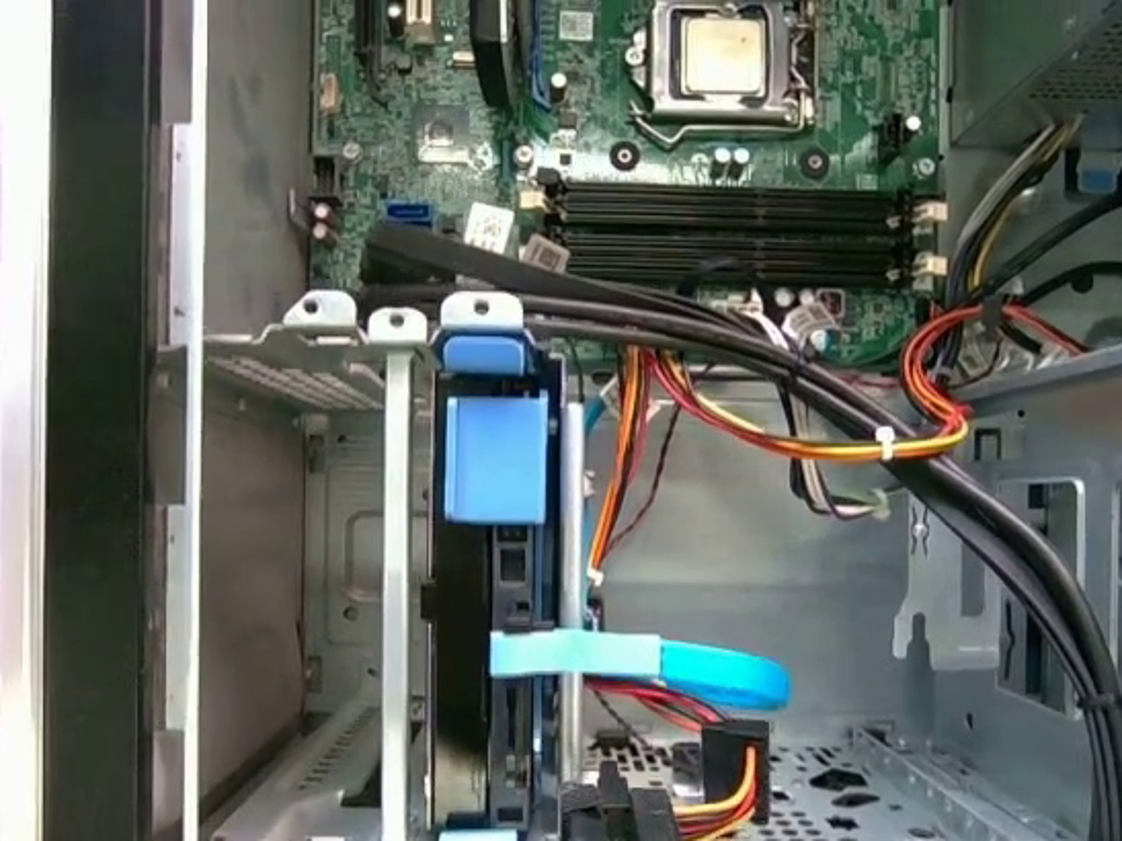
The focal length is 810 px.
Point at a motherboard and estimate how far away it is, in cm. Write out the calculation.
Position in the image: (729, 152)
Opposite edges: (317, 174), (938, 183)
Size in the image = √((938 - 317)² + (183 - 174)²) = 621 px
Real size ≈ 24.3 cm
Depth = focal length · real size / size in the image = 810 · 24.3 / 621 = 31.7 cm
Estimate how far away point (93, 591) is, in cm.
15.3
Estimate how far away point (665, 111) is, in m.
0.312
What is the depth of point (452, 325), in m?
0.172
